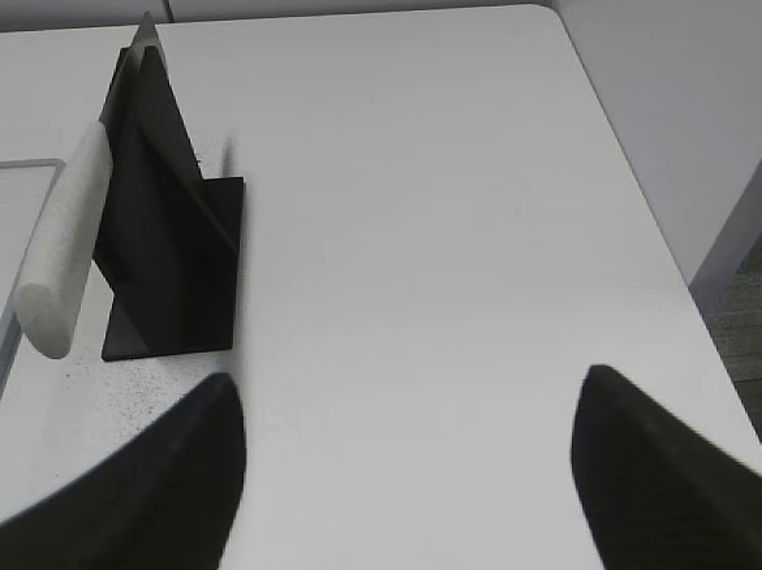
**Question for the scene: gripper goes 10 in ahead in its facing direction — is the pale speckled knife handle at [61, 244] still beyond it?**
No

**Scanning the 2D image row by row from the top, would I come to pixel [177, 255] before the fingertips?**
Yes

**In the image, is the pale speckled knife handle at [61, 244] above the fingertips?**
Yes

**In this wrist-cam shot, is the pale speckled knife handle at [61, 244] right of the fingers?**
No

